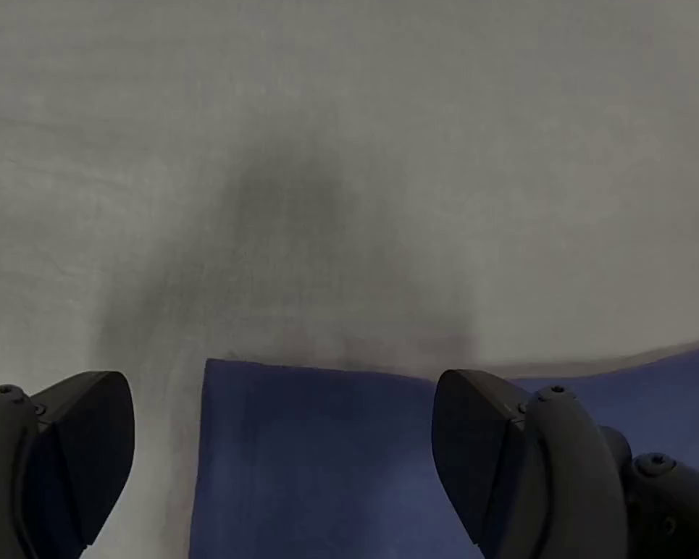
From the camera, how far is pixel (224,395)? ~132 mm
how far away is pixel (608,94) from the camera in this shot ~226 mm
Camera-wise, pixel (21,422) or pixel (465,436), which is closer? Pixel (21,422)
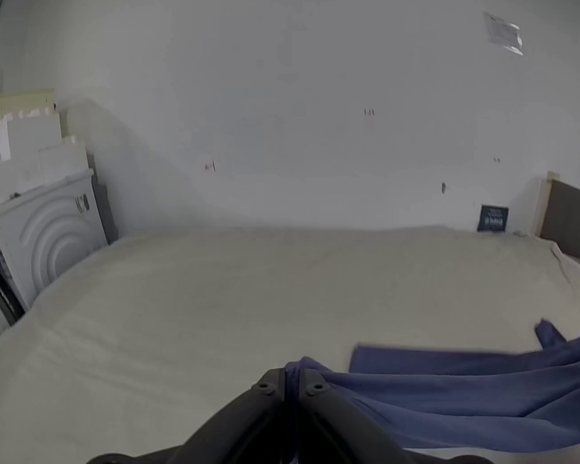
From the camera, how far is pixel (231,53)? ~842 mm
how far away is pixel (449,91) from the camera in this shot ~792 mm
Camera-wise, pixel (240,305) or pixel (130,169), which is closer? Pixel (240,305)
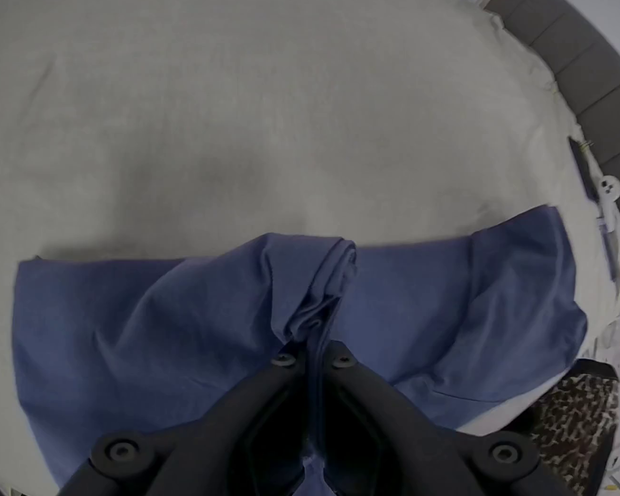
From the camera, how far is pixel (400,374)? ~158 mm
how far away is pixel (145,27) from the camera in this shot ~170 mm
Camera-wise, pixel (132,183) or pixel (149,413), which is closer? Pixel (149,413)
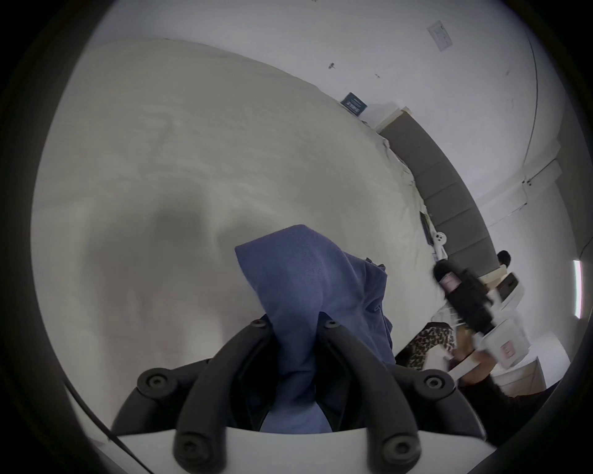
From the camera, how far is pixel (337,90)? ~807 mm
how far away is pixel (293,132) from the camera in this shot ~319 mm
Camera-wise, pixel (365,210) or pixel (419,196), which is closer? Pixel (365,210)
